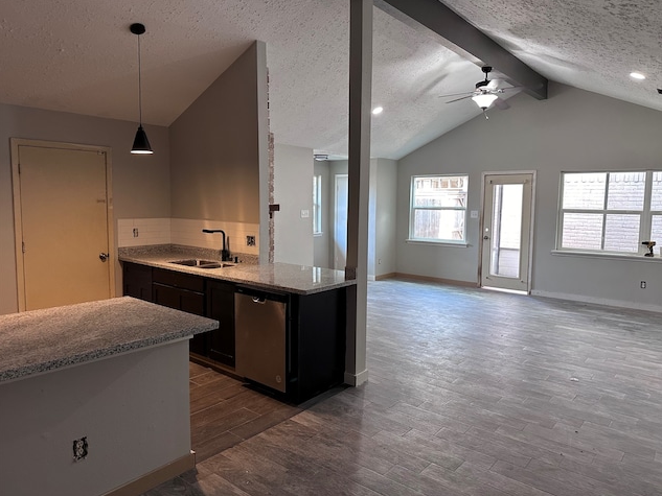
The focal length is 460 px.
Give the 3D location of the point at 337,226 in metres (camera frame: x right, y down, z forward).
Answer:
(0.13, -0.44, 9.30)

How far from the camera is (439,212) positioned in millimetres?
8395

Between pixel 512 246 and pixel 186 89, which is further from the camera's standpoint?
pixel 512 246

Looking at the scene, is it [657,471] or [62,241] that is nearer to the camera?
[657,471]

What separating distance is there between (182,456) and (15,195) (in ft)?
10.4

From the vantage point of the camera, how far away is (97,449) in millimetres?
2092

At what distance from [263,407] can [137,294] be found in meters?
2.23

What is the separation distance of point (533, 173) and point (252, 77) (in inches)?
195

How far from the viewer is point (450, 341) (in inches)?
191

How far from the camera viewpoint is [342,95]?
557 cm

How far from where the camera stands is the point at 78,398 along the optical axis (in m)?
2.01

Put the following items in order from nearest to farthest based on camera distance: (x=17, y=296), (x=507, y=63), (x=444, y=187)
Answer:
(x=17, y=296) → (x=507, y=63) → (x=444, y=187)

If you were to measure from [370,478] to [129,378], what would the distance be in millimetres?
1337

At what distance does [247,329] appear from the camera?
3550mm

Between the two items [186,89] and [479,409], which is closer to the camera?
[479,409]

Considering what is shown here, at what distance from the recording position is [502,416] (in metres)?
3.18

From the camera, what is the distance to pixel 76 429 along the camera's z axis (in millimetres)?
2016

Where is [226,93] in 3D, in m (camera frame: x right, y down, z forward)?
(-0.99, -1.46, 4.36)

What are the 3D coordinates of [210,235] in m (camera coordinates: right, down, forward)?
(-1.23, -0.13, 4.74)

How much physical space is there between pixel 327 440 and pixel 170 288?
2.20 m

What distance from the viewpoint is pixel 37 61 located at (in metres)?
3.67

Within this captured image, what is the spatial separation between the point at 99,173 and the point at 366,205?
295cm

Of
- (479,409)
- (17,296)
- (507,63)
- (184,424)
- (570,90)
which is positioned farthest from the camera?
(570,90)
